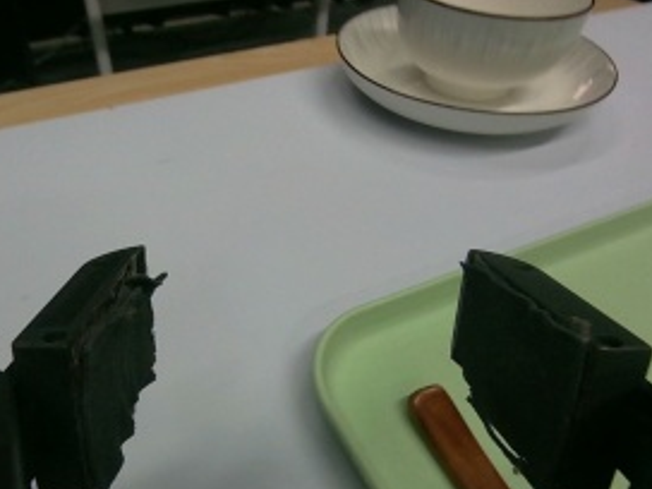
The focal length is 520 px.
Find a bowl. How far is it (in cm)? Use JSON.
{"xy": [487, 32], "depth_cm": 29.0}
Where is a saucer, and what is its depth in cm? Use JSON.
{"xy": [487, 116], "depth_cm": 29.1}
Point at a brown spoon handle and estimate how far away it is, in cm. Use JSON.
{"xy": [456, 449], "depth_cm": 17.7}
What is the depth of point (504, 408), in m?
0.087
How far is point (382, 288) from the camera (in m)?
0.238
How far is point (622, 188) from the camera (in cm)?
29.4
